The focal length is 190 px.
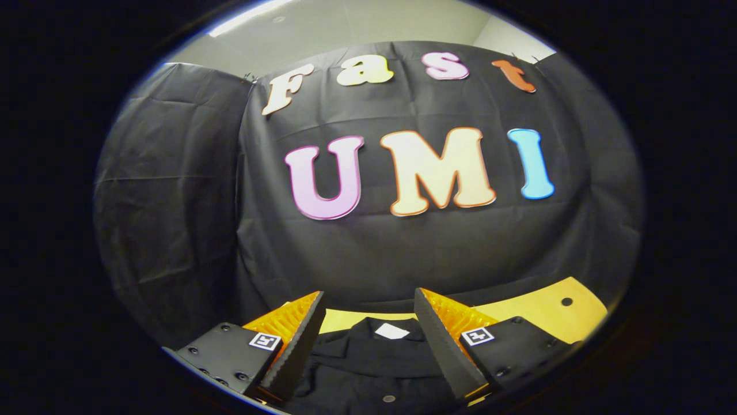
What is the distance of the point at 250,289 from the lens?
76.8 centimetres

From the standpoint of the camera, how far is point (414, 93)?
51.5cm

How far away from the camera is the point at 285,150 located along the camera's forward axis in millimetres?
656

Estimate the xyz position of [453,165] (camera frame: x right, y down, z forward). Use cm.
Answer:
(29.0, -21.8, 53.4)

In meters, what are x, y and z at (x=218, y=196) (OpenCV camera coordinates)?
(-0.617, -0.142, 0.628)

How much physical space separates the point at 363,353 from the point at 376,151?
25.53 inches

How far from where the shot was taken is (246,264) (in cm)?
76.1

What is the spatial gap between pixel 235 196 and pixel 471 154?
974 mm

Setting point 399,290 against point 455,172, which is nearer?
point 455,172

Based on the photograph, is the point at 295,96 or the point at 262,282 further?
the point at 262,282

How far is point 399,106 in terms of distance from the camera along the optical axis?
0.54m

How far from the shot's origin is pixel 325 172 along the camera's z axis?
63.0 cm

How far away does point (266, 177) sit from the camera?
682 mm

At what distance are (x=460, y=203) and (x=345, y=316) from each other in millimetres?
536

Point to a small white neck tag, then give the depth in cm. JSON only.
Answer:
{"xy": [391, 330], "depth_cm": 41.1}

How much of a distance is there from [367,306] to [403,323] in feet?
0.84

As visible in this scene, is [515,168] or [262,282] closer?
[515,168]

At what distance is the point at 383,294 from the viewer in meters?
0.65
